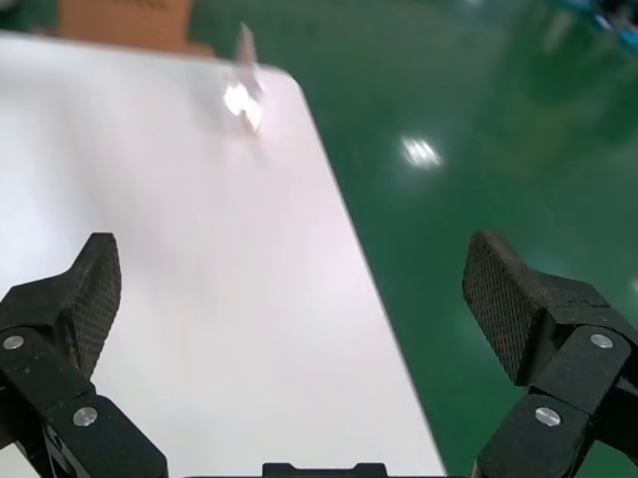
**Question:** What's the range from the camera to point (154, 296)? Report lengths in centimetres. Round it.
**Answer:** 63

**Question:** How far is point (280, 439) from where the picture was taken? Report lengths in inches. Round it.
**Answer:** 22

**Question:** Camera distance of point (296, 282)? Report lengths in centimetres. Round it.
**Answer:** 69

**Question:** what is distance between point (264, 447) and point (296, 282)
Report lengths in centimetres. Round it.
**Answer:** 21

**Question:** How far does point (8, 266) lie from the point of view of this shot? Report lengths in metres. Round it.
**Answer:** 0.60

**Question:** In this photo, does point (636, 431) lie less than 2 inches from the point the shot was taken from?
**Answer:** No

